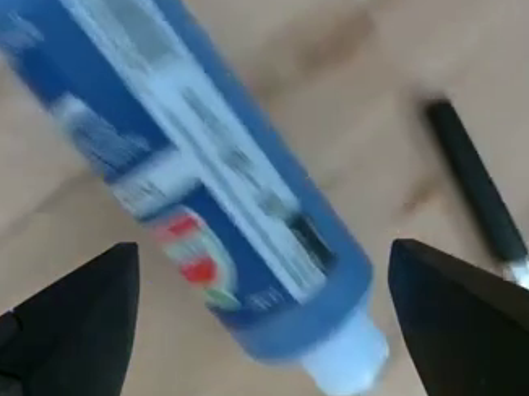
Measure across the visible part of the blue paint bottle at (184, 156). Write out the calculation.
Real size ≈ 4.4 cm
Edge pixels: (120, 203), (255, 105)
Apparent size = sqrt((255 - 120)^2 + (203 - 105)^2) = 167 px
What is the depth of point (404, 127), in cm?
20.2
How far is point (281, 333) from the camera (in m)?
0.145
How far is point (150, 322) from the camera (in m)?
0.183
